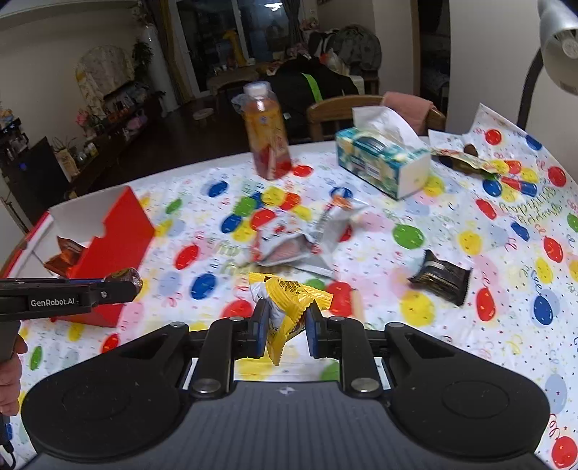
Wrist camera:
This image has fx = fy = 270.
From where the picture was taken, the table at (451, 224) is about 358 mm away.
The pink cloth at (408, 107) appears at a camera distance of 702 mm.
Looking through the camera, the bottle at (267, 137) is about 461 mm away.
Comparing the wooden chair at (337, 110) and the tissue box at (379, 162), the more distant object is the wooden chair.
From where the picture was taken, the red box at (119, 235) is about 367 mm away.
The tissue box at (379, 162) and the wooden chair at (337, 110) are 482 mm apart.
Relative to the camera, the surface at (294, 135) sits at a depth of 1919 mm.
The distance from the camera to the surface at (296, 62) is 1785 mm.
